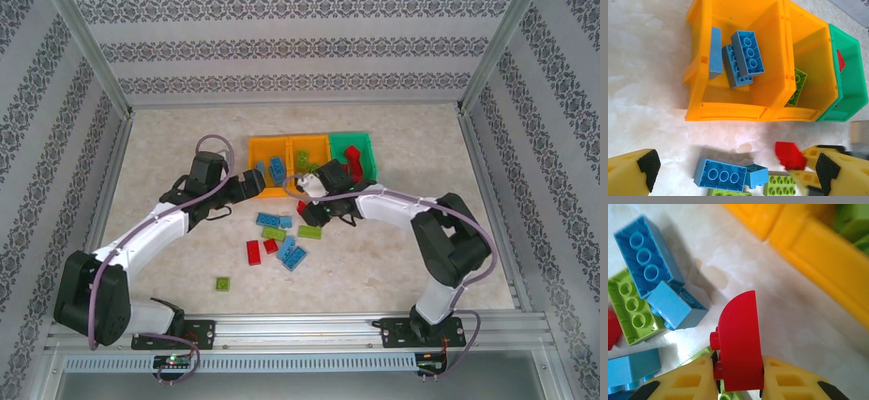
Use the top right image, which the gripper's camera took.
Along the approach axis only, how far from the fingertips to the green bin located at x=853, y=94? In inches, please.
Estimated 9.9 in.
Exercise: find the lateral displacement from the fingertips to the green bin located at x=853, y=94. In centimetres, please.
25.6 cm right, approximately.
